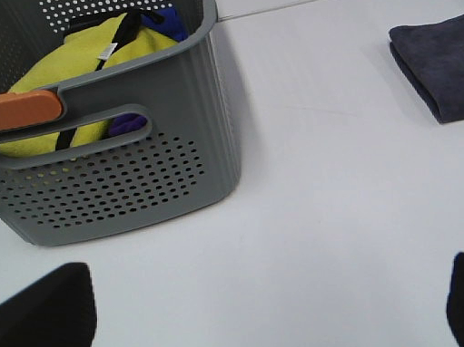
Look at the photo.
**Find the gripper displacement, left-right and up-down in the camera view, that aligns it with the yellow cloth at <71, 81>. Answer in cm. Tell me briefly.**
12.5 centimeters left and 2.2 centimeters up in the gripper's frame.

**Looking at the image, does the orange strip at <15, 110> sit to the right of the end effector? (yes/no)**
No.

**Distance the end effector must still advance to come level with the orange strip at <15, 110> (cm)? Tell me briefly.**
The orange strip at <15, 110>: 18.8 centimeters.

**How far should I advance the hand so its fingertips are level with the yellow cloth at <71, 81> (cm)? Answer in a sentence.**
It's 19.6 centimeters.

